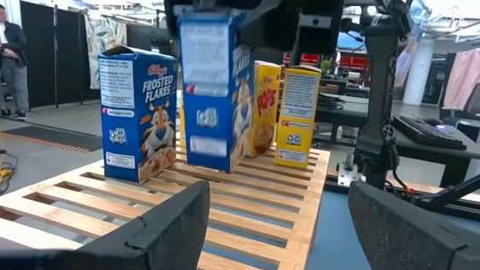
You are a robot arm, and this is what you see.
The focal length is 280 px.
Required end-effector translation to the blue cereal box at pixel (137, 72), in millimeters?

left: 114 mm, then up: 31 mm, then forward: 156 mm

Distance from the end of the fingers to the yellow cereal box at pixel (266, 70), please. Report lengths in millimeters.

about 276 mm

